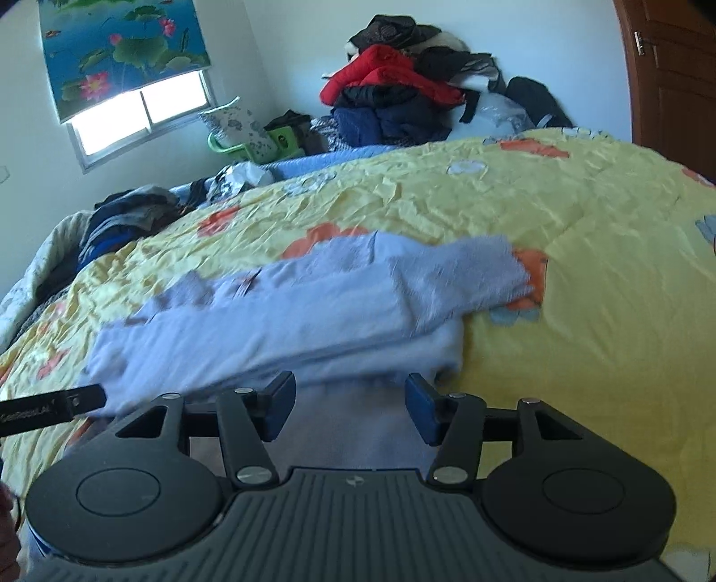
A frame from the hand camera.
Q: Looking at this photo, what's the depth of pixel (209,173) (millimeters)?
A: About 2120mm.
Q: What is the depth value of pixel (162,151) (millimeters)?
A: About 1847mm.
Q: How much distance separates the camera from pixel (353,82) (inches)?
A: About 52.9in.
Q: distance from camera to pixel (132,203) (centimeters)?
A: About 64.6cm.
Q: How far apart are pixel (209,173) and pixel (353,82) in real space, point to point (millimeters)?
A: About 1302mm.
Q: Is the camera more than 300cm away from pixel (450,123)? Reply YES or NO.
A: NO.
